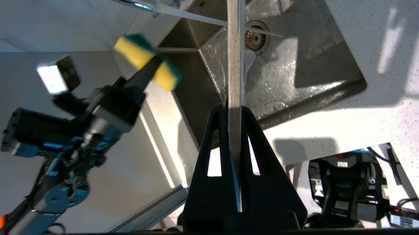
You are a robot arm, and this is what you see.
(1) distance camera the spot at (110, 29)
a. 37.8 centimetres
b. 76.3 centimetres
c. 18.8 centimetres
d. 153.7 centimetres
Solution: b
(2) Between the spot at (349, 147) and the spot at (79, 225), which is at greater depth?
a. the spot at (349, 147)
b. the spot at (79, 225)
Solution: b
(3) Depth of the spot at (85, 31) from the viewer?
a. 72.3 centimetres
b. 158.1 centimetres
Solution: a
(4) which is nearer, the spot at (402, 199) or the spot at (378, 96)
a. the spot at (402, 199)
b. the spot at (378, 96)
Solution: b
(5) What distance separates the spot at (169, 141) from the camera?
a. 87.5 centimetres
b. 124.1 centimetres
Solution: a
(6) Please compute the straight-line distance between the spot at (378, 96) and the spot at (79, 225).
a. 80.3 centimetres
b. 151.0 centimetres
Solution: a
